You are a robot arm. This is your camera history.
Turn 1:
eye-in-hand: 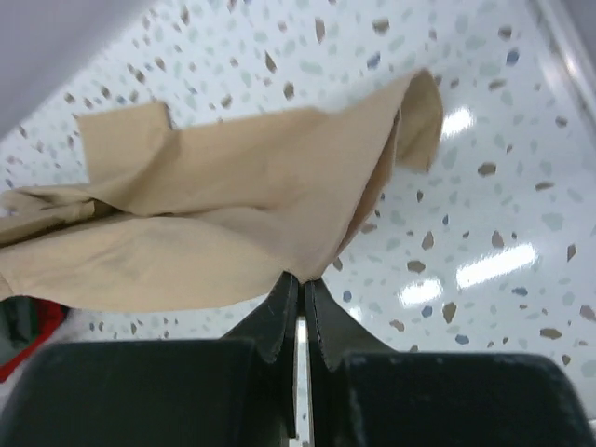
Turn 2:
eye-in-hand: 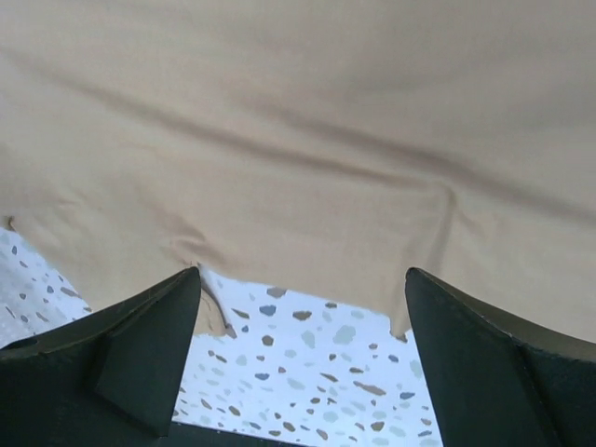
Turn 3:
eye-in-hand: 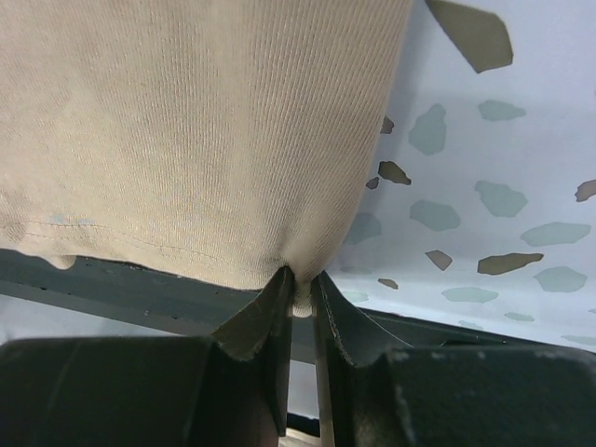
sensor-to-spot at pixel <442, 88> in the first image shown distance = 40.8 centimetres
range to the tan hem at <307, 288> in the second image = 29.9 centimetres
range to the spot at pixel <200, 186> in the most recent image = 11.0 centimetres
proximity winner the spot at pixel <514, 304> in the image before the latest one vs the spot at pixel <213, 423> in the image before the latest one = the spot at pixel <514, 304> in the image before the latest one
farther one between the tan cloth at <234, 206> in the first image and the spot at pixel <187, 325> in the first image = the spot at pixel <187, 325> in the first image
